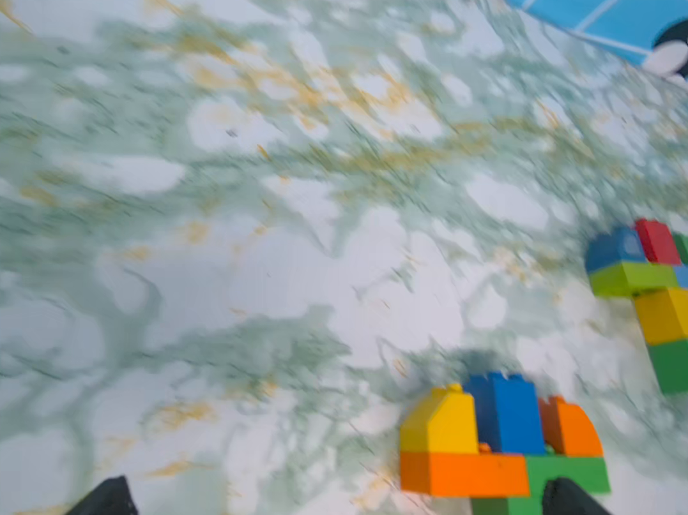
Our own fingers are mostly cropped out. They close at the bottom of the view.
> How big is the sideways gap from the hand to the orange oblong brick seen at (446, 475), and which way?
(1) left: 63 mm
(2) right: 63 mm
2
> Horizontal alignment with the yellow end brick seen at (442, 421) requires moving which way, left or right?
(1) left
(2) right
2
> How far forward must the end effector still travel before its fingertips come level with the orange oblong brick seen at (446, 475)?
(1) 93 mm
(2) 51 mm
1
> you're the gripper. is the green brick seen at (685, 360) less than 200 mm from your fingertips?
(1) Yes
(2) No
2
